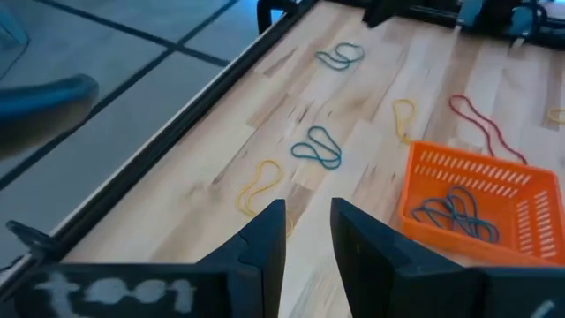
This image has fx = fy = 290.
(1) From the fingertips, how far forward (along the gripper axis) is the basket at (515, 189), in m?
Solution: Roughly 0.212m.
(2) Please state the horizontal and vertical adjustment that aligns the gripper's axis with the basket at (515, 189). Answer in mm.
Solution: Move 266mm right and 91mm down.
